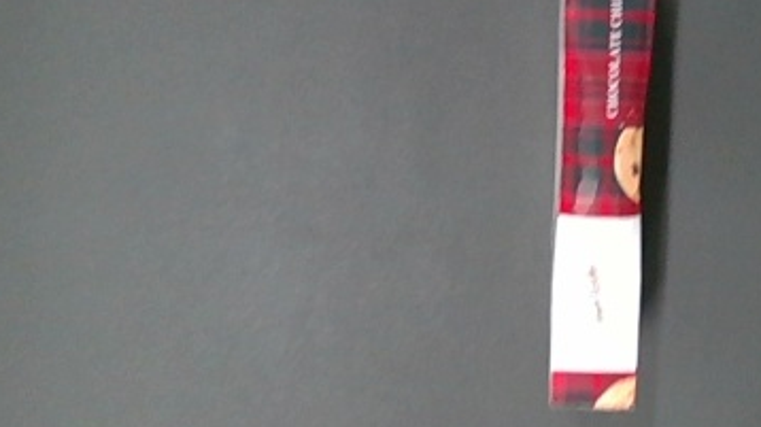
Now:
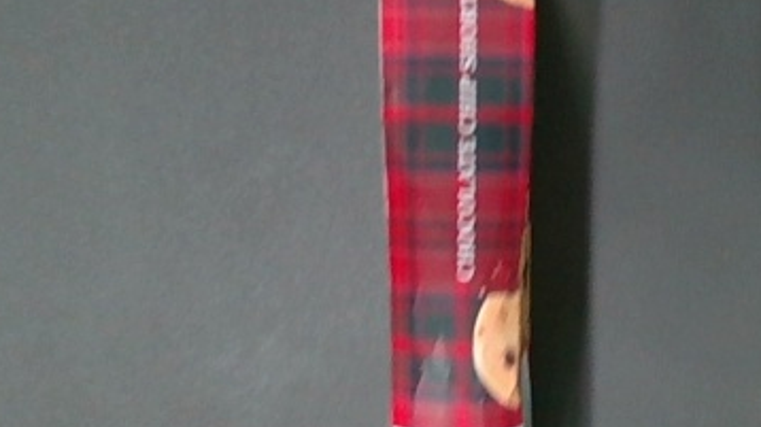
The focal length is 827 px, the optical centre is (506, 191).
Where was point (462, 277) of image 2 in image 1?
[609, 115]
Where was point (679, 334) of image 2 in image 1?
[730, 187]
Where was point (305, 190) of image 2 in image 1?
[475, 80]
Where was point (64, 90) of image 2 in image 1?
[314, 8]
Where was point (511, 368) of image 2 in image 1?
[635, 176]
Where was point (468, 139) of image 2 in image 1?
[616, 30]
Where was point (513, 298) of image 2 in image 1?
[639, 131]
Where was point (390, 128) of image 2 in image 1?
[568, 24]
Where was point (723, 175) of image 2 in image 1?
out of view
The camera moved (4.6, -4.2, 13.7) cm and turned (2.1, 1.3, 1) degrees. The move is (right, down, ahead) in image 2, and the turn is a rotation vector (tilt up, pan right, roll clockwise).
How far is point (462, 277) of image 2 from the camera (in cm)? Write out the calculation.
Match in image 1: (609, 115)
Lens distortion: small
Corrected for the turn = (609, 115) rotated by (-2.1, -1.3, -1) degrees = (589, 144)
Disparity in y = 144 - 277 = -133 px
Pixels from centre = 144 - 191 = -47 px
Depth = (focal length · move down - pixels from centre · move ahead) / disparity = (827 · (-4.2) - (-47) · 13.7) / (-133) = (-3473.4 - (-643.9)) / (-133) = -2829.5 / (-133) = 21.3 cm
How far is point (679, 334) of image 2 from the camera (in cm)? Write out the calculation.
Match in image 1: (730, 187)
Lens distortion: small
Corrected for the turn = (730, 187) rotated by (-2.1, -1.3, -1) degrees = (710, 214)
Disparity in y = 214 - 334 = -120 px
Pixels from centre = 214 - 191 = 23 px
Depth = (focal length · move down - pixels from centre · move ahead) / disparity = (827 · (-4.2) - 23 · 13.7) / (-120) = (-3473.4 - 315.1) / (-120) = -3788.5 / (-120) = 31.6 cm
